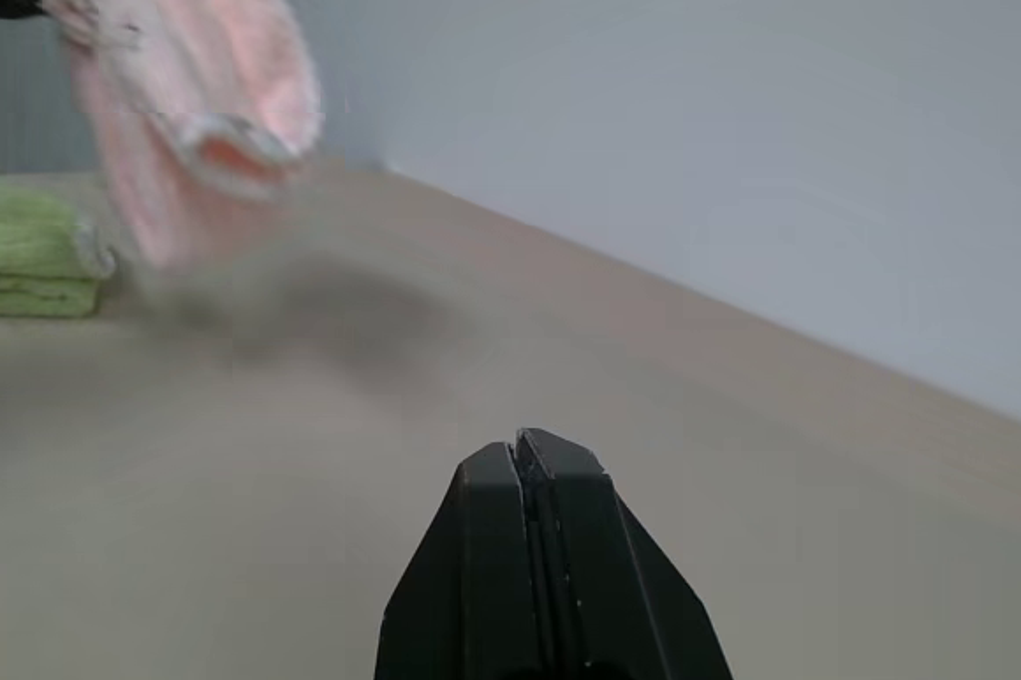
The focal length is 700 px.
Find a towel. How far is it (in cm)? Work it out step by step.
Position in the image: (198, 88)
Edge pixels: (100, 141), (312, 65)
Span in pixels = √((312 − 100)² + (141 − 65)²) = 225 px
Physical span ≈ 9.9 cm
Distance = focal length × physical span / span in pixels = 700 × 9.9 / 225 = 30.8 cm
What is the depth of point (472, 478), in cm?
7.8
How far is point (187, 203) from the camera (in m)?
0.295
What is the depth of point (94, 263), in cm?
41.8
